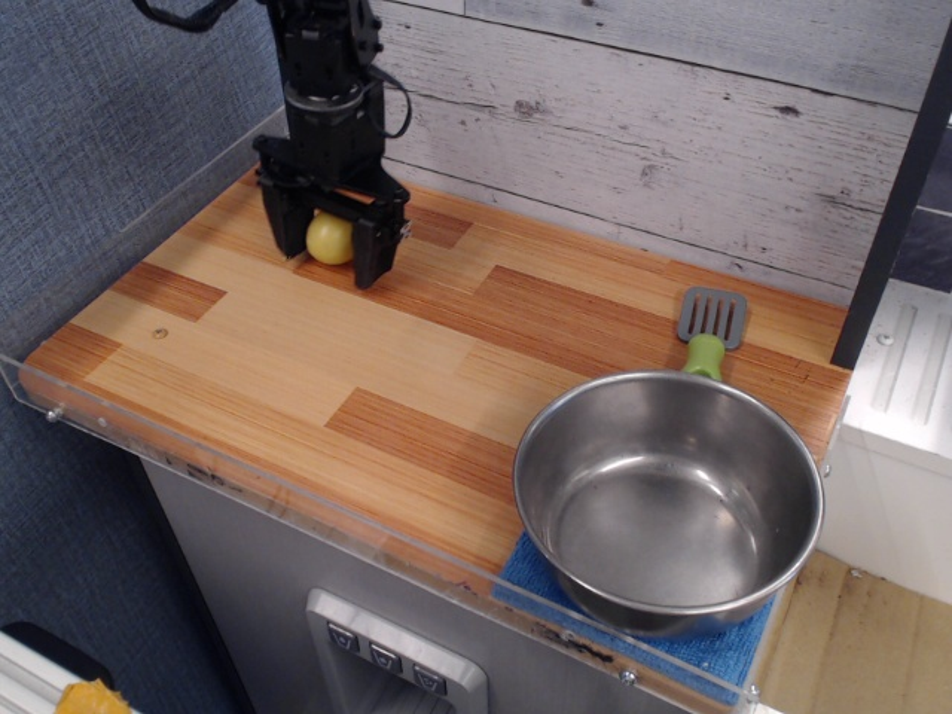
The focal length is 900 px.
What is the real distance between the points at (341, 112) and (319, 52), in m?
0.030
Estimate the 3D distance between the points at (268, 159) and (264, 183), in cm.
1.7
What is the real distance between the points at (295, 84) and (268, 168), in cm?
7.3
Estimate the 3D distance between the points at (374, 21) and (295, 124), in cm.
6.6
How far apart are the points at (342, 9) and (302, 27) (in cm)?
2.8
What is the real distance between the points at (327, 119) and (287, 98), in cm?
2.2
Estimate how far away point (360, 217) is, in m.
0.483
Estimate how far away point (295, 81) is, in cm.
44.9
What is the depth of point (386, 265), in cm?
52.7
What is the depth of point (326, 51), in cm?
43.4
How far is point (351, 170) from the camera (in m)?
0.488
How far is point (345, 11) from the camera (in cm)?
44.9
